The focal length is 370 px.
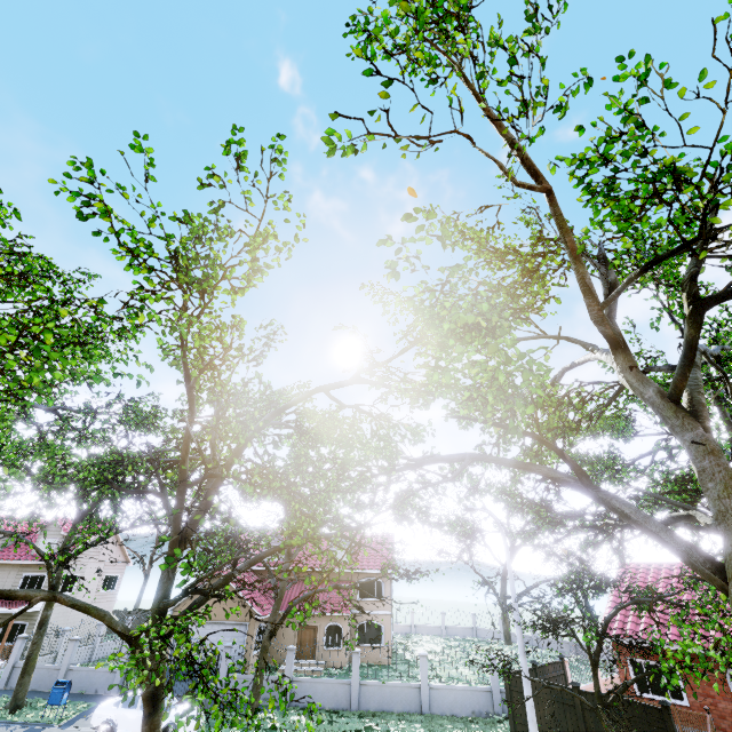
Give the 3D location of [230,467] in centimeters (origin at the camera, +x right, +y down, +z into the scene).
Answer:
(-398, 298, 1076)

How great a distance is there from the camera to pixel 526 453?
8.77 m

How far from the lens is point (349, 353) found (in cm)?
608

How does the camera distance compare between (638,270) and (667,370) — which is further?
(667,370)

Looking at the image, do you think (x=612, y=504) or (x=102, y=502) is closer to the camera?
(x=612, y=504)

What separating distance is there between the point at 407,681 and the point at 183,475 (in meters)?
23.4

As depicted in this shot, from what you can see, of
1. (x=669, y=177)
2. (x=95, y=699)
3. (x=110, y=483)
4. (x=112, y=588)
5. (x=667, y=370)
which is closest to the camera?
(x=669, y=177)

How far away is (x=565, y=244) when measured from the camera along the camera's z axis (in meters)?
7.10

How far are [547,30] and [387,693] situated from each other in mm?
26074

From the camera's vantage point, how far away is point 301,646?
27.3 m

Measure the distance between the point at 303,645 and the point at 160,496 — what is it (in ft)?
76.8

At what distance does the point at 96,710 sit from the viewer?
52.0ft

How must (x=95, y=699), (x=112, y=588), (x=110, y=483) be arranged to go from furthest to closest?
(x=112, y=588) → (x=95, y=699) → (x=110, y=483)

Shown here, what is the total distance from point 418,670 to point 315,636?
7.78 meters

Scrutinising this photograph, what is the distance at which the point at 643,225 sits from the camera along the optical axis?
482 centimetres

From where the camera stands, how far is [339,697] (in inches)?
766

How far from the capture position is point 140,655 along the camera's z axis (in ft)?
19.6

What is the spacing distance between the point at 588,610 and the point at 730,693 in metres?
9.16

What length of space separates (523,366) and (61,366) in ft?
19.8

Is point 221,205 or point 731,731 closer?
point 221,205

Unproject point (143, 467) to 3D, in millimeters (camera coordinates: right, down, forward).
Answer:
(-6781, 3085, 11156)

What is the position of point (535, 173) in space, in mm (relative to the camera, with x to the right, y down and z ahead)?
(3161, -3587, 6812)

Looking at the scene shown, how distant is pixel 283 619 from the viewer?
19.3 meters
